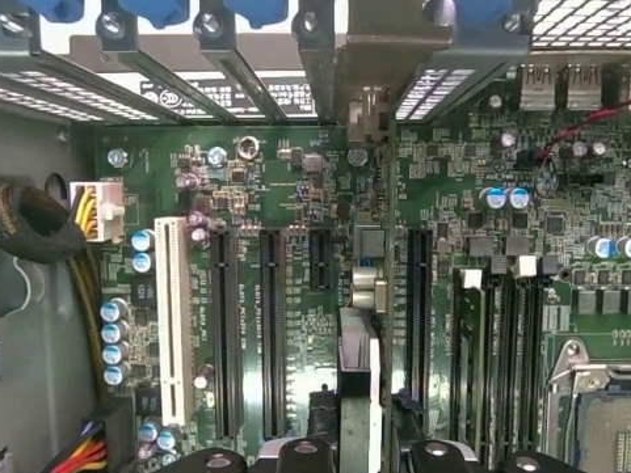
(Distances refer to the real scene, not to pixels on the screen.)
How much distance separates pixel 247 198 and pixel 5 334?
3.92 inches

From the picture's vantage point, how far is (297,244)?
219 mm

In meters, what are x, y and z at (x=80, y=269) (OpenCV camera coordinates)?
(-0.096, 0.013, 0.215)

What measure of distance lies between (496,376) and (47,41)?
0.20 meters

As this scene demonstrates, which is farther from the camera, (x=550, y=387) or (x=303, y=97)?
(x=550, y=387)

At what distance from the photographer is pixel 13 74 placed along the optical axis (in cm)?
12.6

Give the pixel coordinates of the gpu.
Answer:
(357,372)

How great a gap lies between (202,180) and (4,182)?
7.2cm

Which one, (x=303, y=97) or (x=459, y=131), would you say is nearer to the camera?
(x=303, y=97)

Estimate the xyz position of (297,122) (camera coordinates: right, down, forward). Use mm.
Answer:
(-7, -47, 213)

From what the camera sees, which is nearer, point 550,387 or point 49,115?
point 49,115

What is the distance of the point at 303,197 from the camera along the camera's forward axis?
0.22 meters

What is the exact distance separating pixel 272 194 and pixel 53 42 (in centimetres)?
11.5

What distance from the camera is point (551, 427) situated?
218 millimetres

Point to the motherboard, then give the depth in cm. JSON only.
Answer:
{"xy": [575, 267], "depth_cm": 21.3}

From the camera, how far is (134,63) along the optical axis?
0.397 ft

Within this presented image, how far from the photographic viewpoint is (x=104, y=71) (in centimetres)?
13.1

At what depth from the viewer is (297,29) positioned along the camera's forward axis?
10.7 cm

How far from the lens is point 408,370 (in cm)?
21.8
